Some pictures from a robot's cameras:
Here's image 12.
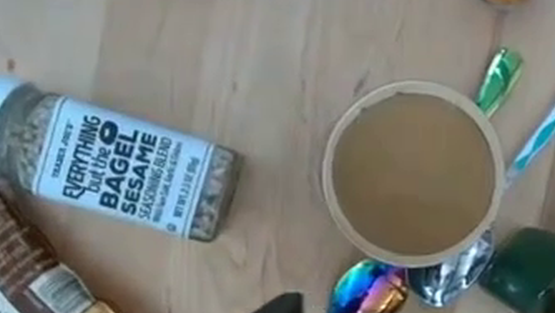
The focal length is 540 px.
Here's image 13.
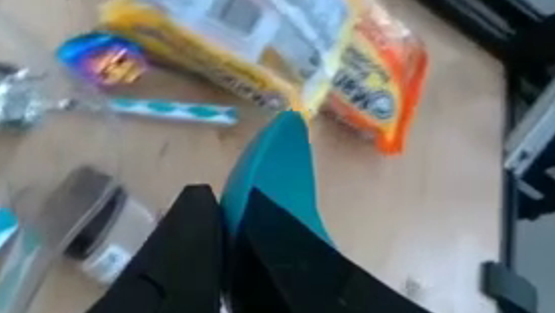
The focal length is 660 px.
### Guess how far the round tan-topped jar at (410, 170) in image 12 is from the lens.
roughly 15.7 centimeters

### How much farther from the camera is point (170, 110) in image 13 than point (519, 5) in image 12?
13.0 centimeters

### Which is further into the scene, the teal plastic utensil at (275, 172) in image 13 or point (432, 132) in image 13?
point (432, 132) in image 13

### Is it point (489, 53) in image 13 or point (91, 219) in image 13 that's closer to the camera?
point (91, 219) in image 13

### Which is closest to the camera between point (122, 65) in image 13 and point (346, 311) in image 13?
point (346, 311) in image 13

